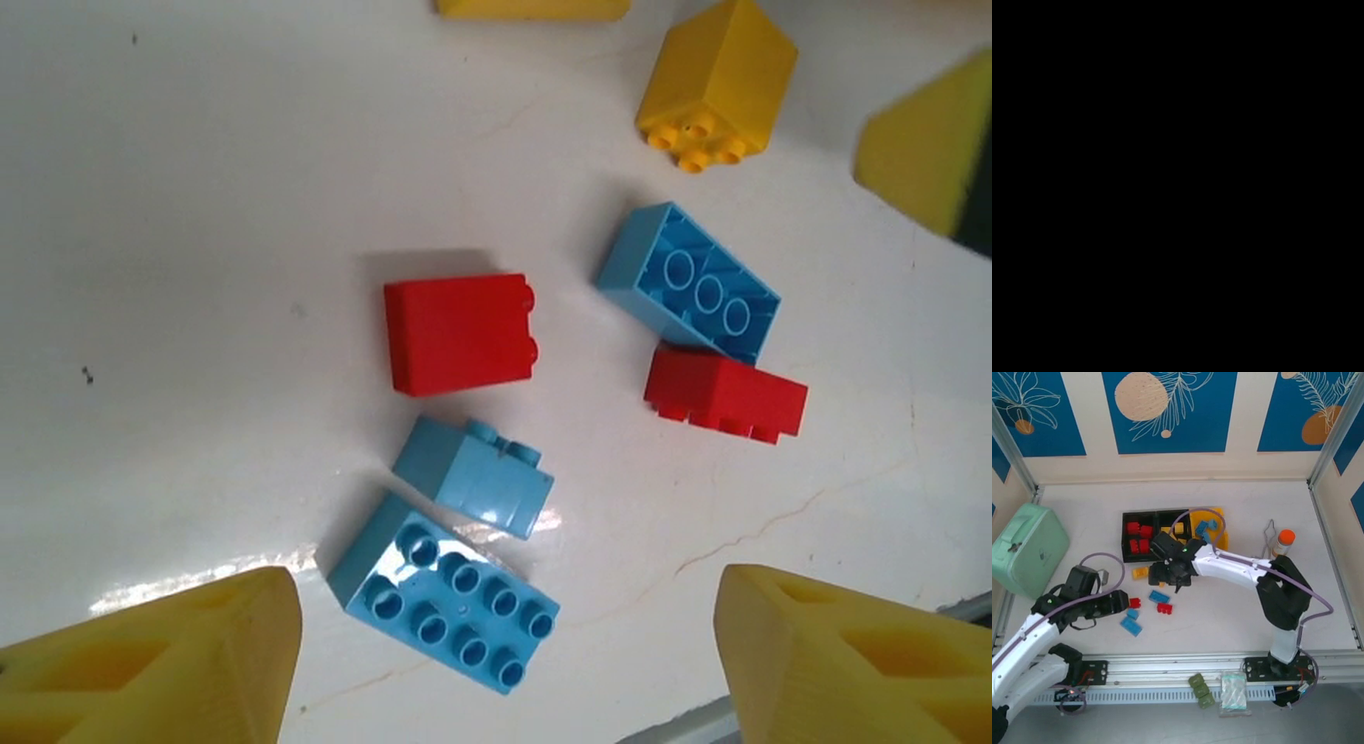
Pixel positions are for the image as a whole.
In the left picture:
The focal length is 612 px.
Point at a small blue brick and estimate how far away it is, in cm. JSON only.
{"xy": [473, 476], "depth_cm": 15.7}
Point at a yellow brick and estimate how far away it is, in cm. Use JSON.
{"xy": [717, 86], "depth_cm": 18.5}
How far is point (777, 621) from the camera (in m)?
0.075
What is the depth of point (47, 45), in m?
0.133
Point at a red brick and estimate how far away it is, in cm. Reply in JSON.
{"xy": [461, 332], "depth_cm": 17.0}
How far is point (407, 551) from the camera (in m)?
0.161
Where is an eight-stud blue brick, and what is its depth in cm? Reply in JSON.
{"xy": [442, 606], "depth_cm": 17.1}
